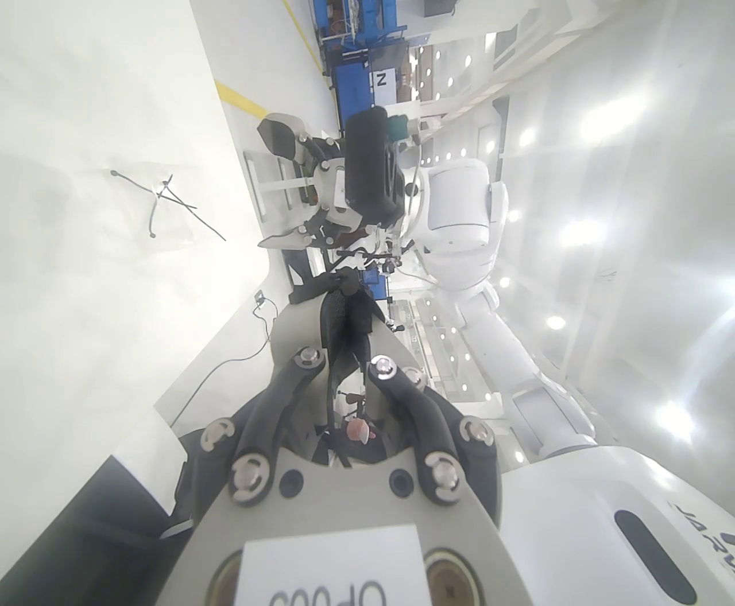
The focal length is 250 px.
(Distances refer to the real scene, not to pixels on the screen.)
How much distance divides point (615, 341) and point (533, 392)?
15.851ft

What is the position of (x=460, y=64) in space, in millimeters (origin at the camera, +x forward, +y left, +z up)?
(5171, -2155, 4769)

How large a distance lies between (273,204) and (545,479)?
7.745 ft

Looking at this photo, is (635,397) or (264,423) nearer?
(264,423)

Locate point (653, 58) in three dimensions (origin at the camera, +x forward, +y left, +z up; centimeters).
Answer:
(304.6, -357.5, 288.8)

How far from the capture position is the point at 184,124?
0.39 meters

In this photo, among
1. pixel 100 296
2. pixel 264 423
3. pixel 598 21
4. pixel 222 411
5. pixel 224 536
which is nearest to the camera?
pixel 224 536

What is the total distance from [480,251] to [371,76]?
19.015ft

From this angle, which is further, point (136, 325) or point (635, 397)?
point (635, 397)

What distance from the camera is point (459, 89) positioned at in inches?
211.64

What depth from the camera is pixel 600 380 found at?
3994 mm

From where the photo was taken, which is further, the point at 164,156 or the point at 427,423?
the point at 164,156

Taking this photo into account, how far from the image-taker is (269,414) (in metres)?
0.08

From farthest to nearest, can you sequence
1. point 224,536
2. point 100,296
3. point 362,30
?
point 362,30 > point 100,296 > point 224,536

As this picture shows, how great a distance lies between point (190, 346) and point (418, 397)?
380mm

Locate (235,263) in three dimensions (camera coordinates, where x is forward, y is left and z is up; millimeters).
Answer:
(490, 227, 71)

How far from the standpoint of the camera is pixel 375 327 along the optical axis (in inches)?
4.68

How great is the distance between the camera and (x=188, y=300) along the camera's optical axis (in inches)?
14.42

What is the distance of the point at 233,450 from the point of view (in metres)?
0.07

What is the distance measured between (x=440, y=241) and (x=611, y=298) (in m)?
4.99

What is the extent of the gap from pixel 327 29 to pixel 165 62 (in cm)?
557.9

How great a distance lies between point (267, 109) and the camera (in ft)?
7.19

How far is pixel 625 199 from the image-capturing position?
11.256 feet
